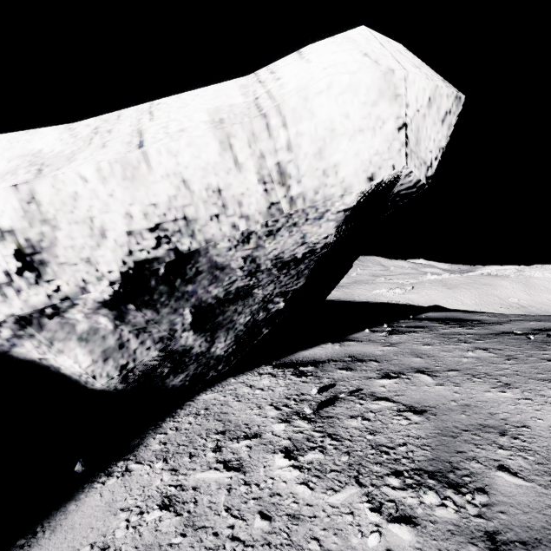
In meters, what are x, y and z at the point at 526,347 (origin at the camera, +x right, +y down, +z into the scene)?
(2.21, 0.64, 2.44)

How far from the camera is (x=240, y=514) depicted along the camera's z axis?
1031 mm

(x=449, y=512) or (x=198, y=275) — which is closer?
(x=449, y=512)

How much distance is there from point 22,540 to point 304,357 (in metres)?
2.20

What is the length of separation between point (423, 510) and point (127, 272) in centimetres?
162

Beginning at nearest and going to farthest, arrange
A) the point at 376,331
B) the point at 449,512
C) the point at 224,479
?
the point at 449,512
the point at 224,479
the point at 376,331

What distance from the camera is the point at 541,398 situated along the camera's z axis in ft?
4.94

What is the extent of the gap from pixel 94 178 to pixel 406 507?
1.88m

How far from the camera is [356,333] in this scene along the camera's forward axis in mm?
3813

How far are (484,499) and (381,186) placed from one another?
142cm

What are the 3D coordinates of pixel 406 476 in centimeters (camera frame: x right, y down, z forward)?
(52, 80, 110)

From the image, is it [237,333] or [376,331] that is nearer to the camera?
[237,333]

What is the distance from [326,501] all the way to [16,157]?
2.16 meters

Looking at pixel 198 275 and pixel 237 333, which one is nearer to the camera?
pixel 198 275

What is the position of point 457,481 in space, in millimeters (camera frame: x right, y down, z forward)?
(686, 776, 1044)

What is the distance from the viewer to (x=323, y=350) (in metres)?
3.01

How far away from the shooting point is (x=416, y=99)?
1480mm

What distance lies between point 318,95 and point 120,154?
39.9 inches

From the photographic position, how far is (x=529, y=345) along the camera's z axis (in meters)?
2.49

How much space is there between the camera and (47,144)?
1.50 m

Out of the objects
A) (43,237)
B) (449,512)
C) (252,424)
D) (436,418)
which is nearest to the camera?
(449,512)

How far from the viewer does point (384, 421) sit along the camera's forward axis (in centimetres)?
150

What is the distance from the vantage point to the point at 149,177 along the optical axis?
4.58 feet
